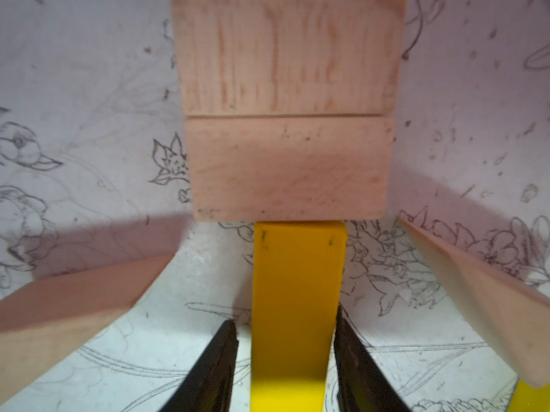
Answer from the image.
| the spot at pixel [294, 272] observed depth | 3in. |
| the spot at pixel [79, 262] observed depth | 4in. |
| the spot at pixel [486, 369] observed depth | 4in. |
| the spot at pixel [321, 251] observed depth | 3in. |
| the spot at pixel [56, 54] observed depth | 3in. |
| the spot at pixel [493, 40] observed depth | 3in. |
